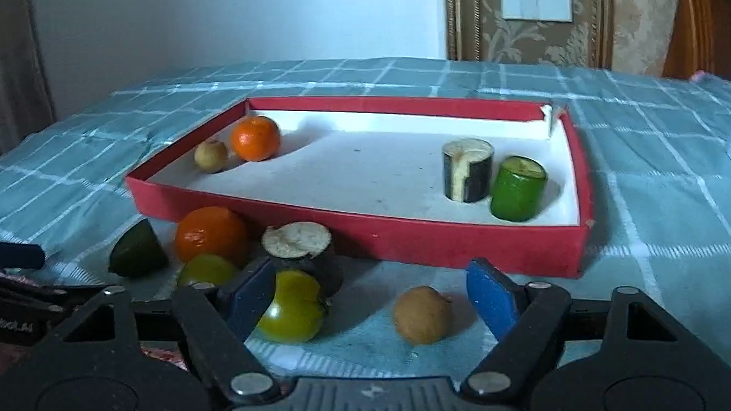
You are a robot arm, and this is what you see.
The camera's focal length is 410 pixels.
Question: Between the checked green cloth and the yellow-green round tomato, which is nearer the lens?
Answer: The yellow-green round tomato.

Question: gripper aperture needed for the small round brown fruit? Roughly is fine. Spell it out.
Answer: Three centimetres.

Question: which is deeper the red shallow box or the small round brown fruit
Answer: The red shallow box.

